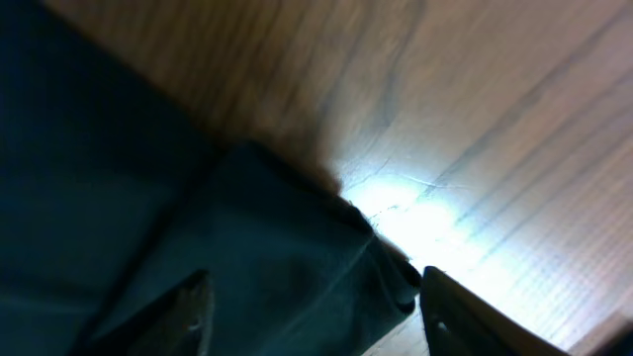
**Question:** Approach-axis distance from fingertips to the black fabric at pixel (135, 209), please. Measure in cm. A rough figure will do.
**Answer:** 4 cm

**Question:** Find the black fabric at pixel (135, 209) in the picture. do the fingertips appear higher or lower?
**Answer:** lower

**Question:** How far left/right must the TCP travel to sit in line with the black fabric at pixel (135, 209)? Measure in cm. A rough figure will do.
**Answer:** left 7 cm

